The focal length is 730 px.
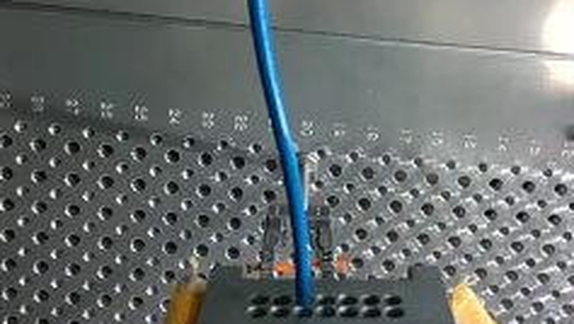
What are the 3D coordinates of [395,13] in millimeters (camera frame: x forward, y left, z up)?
(422, -63, 85)

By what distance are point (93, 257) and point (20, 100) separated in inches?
4.19

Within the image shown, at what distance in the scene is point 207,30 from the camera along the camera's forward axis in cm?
42.7

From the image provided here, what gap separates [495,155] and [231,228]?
169 millimetres

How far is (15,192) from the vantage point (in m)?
0.455

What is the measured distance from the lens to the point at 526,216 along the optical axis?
45.3 cm

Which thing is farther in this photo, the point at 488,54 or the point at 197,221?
the point at 197,221

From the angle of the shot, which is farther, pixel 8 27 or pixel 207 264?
pixel 207 264

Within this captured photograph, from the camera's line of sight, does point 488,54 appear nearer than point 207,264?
Yes

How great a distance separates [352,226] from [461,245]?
2.79 inches

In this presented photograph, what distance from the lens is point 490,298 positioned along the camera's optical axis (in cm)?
46.5

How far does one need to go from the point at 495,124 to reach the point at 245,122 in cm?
15.0

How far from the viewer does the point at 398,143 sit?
441 mm

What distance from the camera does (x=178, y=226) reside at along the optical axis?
1.501 feet

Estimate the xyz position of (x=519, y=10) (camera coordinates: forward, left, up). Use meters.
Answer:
(0.420, -0.133, 0.086)

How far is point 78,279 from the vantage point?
1.535ft

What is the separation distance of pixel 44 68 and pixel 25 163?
0.195 feet

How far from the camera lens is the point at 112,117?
17.39 inches

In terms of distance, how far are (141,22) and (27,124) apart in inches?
3.65

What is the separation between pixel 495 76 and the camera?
0.429 m

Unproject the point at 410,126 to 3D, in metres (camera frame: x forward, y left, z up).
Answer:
(0.438, -0.074, 0.021)
